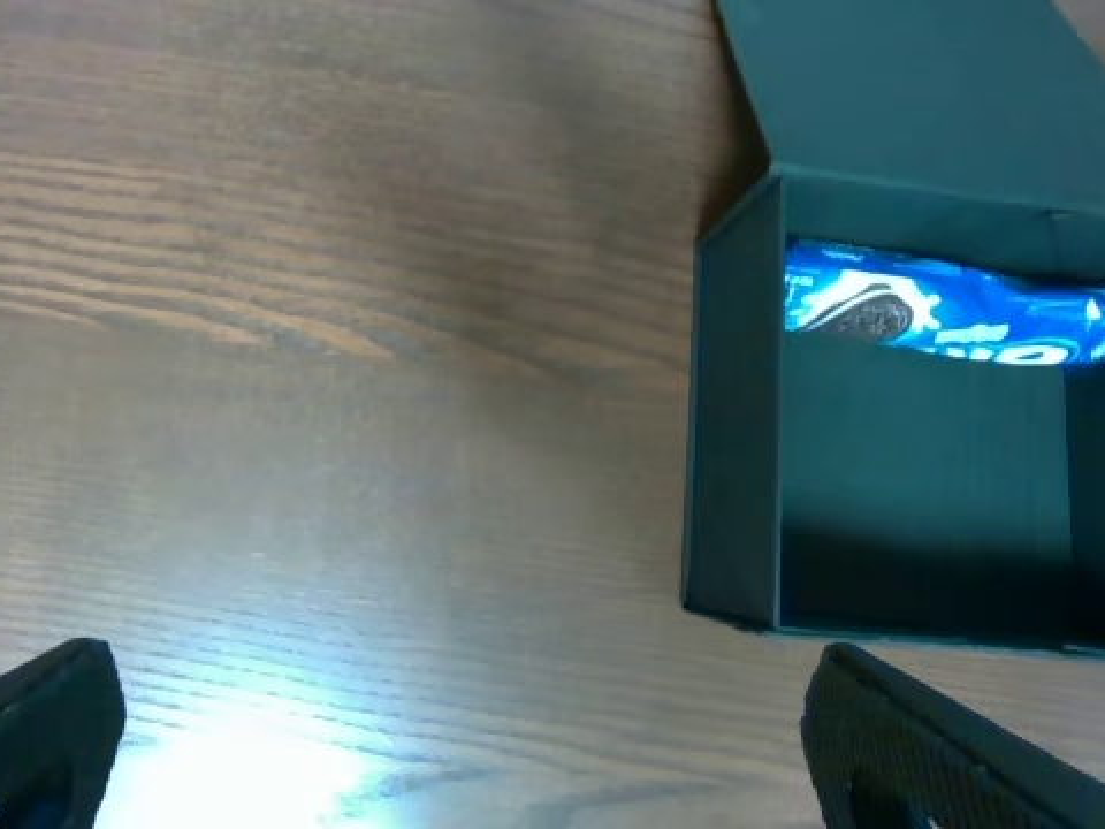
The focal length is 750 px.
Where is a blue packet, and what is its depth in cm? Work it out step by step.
Location: (935, 307)
Opposite edges: (966, 357), (980, 270)
Apparent size = √((980 − 966)² + (357 − 270)²) = 88 px
True size ≈ 3.9 cm
Distance from the camera = focal length × true size ÷ apparent size = 750 × 3.9 ÷ 88 = 33.2 cm
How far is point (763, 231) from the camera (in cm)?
30.7
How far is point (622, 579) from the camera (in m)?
0.350
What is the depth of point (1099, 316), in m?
0.322
